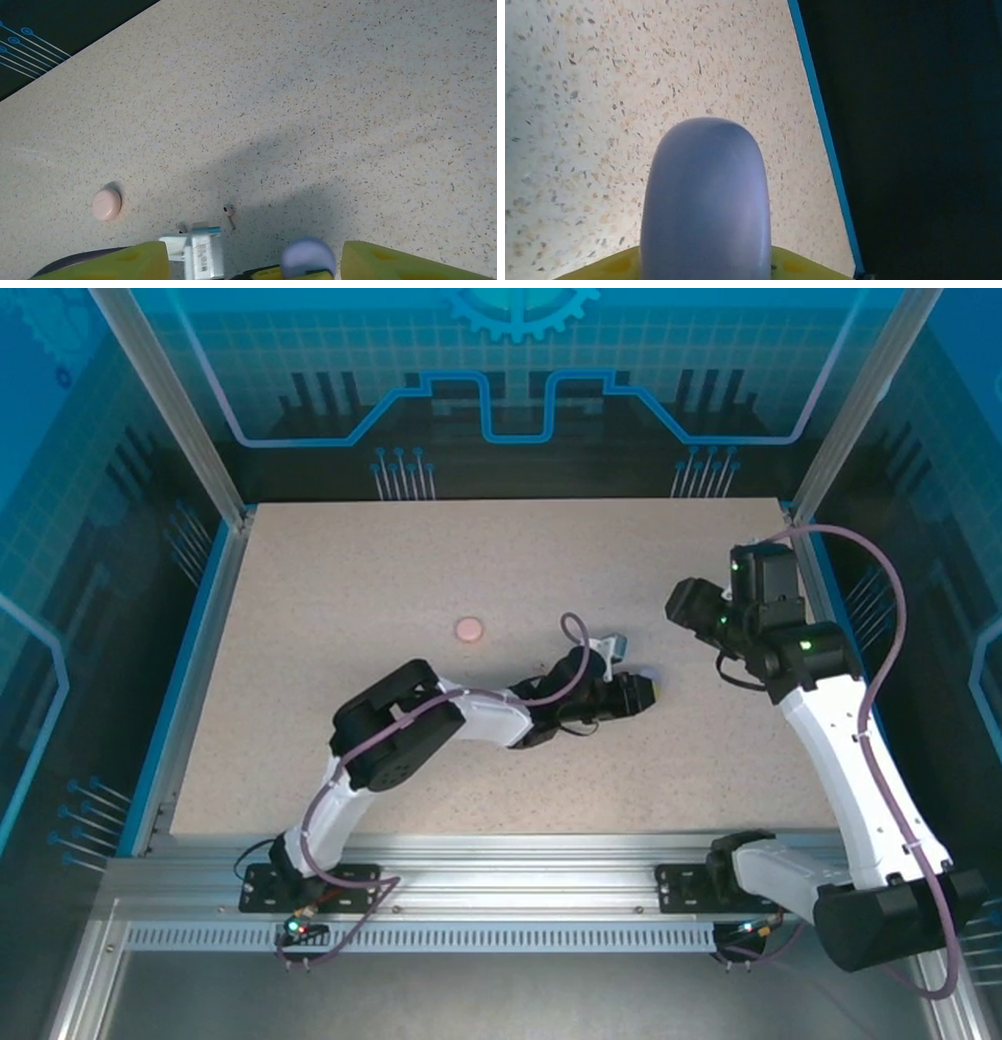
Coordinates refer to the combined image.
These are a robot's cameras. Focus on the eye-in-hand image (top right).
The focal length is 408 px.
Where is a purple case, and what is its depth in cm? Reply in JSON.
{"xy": [704, 237], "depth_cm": 5.5}
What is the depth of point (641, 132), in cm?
18.0
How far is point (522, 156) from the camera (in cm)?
12.9
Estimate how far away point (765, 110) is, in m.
0.300
